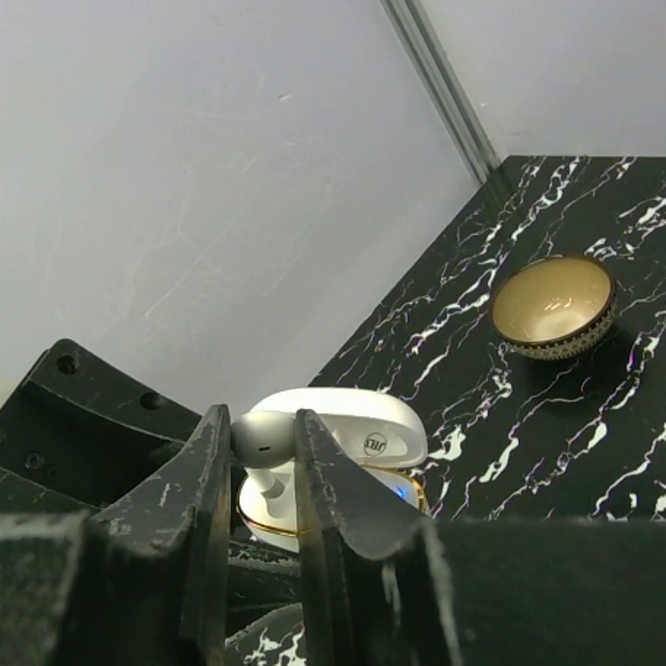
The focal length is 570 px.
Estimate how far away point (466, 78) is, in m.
0.749
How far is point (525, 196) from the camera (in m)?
0.735
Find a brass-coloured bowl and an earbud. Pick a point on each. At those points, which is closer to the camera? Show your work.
Brass-coloured bowl: pixel (555, 307), depth ≈ 55.7 cm
Earbud: pixel (263, 434), depth ≈ 13.9 cm
Depths: 13.9 < 55.7
Closer to the camera: earbud
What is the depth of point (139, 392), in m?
0.203
